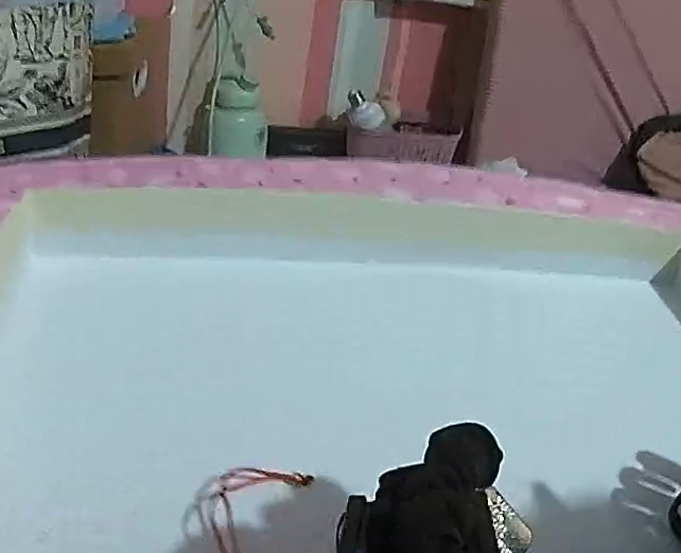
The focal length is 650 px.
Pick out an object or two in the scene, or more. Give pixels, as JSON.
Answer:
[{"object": "red cord charm", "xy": [224, 538]}]

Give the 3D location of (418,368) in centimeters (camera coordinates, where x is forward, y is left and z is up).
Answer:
(24.0, -2.9, -3.4)

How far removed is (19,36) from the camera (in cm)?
62.0

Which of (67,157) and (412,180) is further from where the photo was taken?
(67,157)

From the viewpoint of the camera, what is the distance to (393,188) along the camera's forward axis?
352 mm

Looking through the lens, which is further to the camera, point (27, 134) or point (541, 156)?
point (541, 156)

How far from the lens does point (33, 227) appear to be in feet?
0.858

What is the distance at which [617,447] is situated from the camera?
21.5cm

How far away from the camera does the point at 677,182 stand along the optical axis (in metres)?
1.018

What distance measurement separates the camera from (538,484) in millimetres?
198

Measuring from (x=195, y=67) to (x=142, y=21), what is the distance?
12.4 cm

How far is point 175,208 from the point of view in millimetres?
271

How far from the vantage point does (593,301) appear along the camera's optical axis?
0.962ft

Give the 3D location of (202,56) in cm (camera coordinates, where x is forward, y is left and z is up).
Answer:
(105.2, 23.7, 37.4)

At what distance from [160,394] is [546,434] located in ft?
0.441

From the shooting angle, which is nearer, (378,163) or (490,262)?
(490,262)

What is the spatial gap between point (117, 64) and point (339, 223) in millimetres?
656
